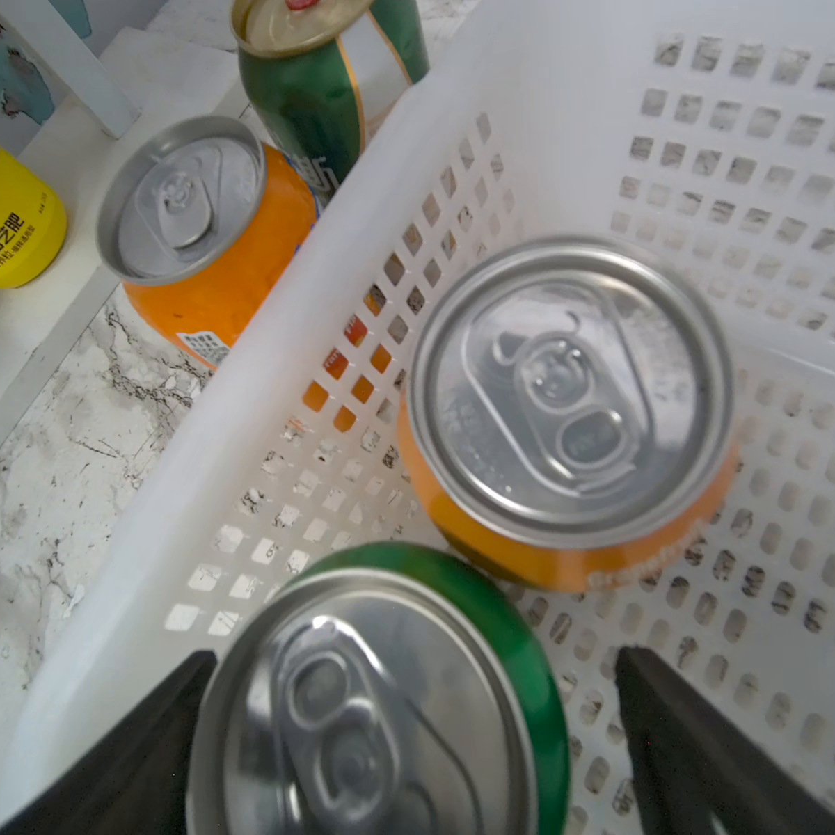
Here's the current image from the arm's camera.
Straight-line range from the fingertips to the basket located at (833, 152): 0.172 m.
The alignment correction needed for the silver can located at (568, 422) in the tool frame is 0.026 m right and 0.052 m up.
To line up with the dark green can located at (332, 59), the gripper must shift left.
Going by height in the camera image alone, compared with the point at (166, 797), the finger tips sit higher.
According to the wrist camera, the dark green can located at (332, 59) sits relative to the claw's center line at 0.115 m up.
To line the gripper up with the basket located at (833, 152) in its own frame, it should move 0.118 m right and 0.091 m up.
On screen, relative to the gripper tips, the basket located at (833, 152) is higher.
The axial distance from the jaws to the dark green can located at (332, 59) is 0.110 m.
